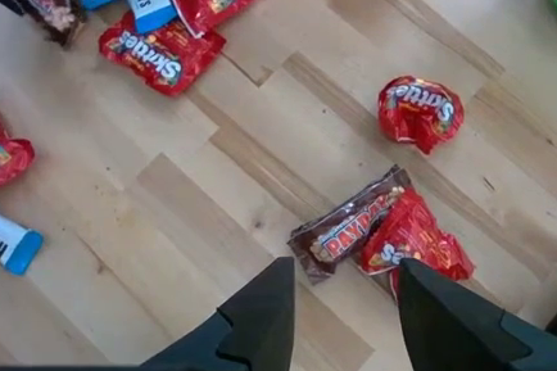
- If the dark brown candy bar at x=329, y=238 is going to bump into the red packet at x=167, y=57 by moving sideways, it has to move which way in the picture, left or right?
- left
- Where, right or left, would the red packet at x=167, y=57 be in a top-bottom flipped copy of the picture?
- left
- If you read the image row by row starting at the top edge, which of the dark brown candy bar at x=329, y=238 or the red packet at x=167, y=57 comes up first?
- the red packet
